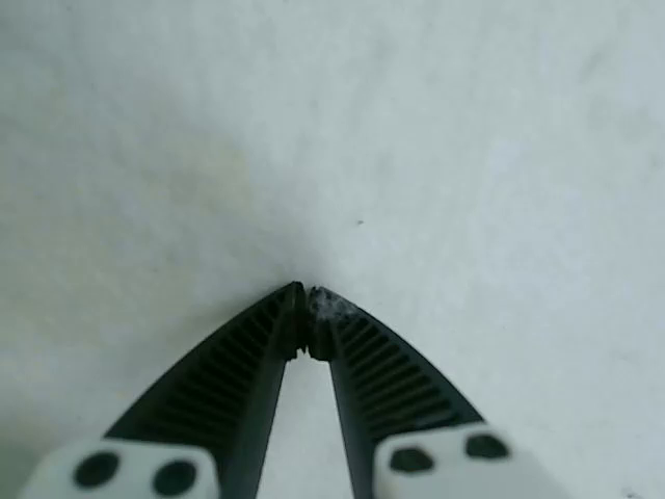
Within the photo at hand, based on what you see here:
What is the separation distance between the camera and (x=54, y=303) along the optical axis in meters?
0.126

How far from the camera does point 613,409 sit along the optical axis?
0.188 m

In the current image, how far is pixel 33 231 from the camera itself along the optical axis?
121 millimetres

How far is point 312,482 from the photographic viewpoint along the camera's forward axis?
166 millimetres

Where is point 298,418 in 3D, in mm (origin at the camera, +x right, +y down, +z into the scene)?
(-14, 57, 158)

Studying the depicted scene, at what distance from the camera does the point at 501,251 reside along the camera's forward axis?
0.153m

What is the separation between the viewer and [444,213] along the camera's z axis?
145mm

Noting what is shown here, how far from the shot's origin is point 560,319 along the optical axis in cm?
16.6

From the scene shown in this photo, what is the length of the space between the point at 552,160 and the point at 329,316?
88 millimetres

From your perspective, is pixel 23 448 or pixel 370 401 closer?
pixel 370 401

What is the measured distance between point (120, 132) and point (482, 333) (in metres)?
0.126

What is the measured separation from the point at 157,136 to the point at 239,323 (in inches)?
2.09

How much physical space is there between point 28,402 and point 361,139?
11.9cm

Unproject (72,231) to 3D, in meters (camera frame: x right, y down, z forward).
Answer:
(-0.070, -0.005, 0.123)

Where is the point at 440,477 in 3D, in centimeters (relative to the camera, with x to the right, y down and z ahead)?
(1.5, 3.6, 7.4)

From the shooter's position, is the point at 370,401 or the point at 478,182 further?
the point at 478,182

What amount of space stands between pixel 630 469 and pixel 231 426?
0.632 feet

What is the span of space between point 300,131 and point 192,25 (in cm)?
3.7

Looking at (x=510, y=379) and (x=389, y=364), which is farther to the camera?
(x=510, y=379)

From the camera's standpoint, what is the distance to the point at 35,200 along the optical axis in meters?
0.119

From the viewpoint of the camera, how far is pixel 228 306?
137mm
